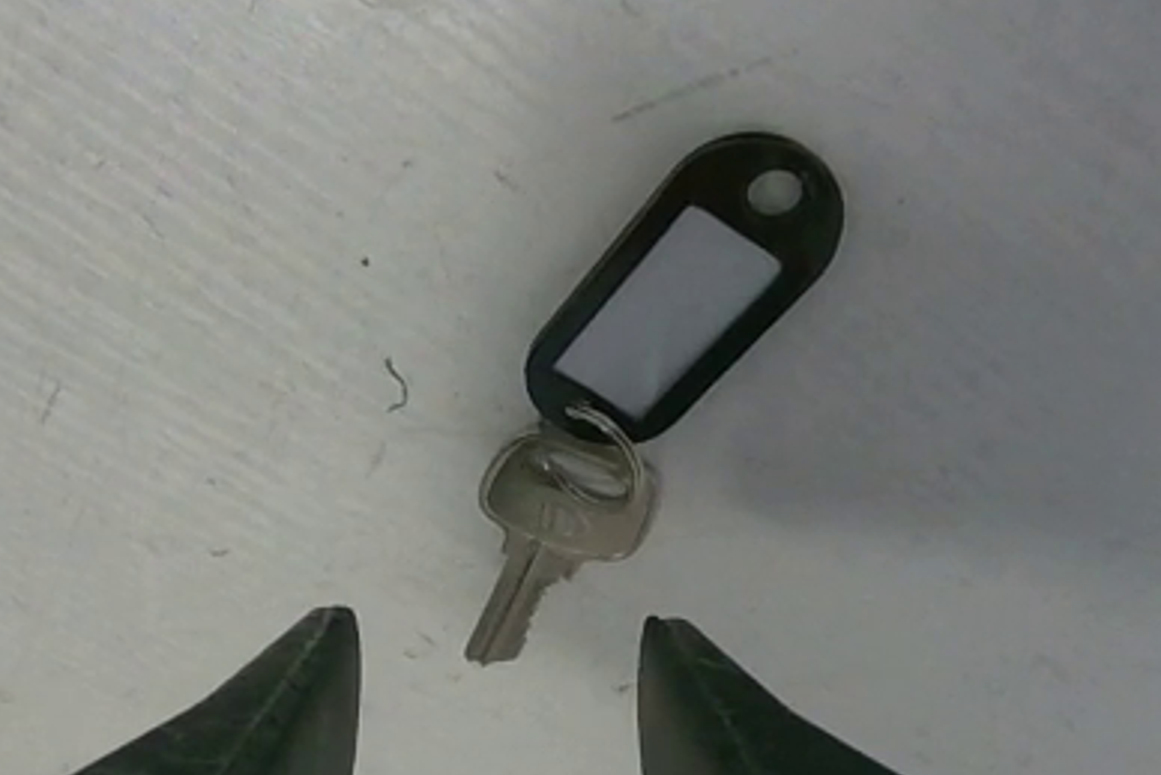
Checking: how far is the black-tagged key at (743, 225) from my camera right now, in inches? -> About 5.4 inches from the camera.
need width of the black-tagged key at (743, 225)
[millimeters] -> Something like 22 millimeters.
